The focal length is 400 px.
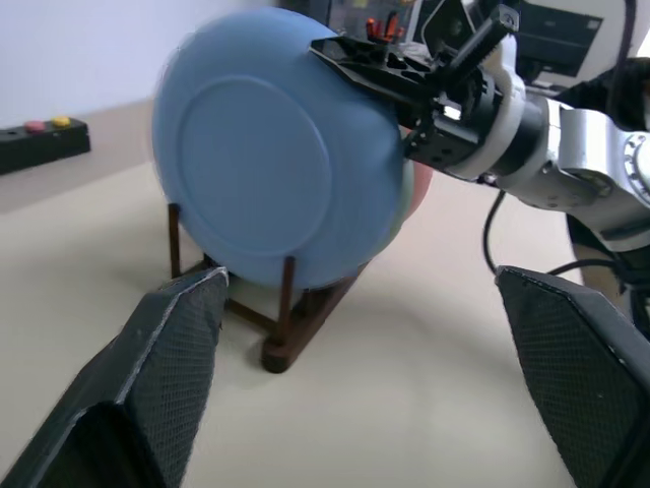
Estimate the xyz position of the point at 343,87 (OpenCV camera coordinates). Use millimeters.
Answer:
(11, -88, 223)

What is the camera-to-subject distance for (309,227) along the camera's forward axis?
9.93 inches

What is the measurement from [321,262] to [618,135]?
20.3 cm

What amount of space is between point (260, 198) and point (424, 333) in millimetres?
183

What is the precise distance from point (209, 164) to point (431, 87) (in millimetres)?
144

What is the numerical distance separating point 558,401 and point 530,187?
0.213 metres

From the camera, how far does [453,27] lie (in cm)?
23.3

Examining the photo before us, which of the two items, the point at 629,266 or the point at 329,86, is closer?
the point at 329,86

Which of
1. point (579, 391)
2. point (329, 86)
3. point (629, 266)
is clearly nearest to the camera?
point (579, 391)

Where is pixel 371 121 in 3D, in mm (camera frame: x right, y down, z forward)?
(26, -71, 226)

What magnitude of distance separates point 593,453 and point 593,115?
245 mm

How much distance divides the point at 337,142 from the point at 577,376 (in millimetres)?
180

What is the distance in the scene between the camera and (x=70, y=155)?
528 mm

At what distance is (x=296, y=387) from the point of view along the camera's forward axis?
274 mm

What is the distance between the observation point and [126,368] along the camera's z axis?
0.197ft

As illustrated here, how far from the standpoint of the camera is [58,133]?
0.518 meters

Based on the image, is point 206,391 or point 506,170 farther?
point 506,170

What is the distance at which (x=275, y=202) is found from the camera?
0.254 m

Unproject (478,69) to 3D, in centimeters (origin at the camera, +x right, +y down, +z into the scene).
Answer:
(8.5, -9.8, 22.1)

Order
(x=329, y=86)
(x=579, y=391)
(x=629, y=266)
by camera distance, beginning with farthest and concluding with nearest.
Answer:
(x=629, y=266) → (x=329, y=86) → (x=579, y=391)

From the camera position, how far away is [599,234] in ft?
0.934

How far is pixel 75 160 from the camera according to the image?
0.505 metres

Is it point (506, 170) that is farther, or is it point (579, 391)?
point (506, 170)
